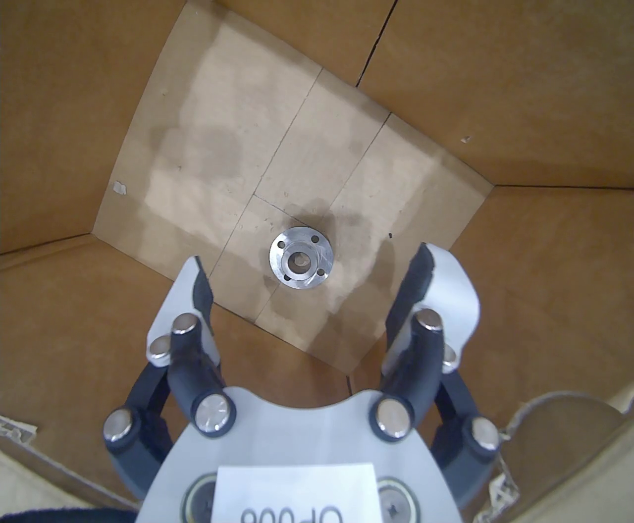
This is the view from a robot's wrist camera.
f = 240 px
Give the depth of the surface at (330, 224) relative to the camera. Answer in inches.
8.0
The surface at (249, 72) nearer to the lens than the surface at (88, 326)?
no
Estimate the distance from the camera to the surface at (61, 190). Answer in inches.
6.3
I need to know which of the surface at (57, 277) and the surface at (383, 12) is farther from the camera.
surface at (57, 277)
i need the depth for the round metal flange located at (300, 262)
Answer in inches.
8.2
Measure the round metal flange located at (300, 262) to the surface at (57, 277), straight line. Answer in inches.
6.8
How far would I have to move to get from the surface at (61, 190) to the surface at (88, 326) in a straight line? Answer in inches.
4.0
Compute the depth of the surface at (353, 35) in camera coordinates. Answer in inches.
4.8
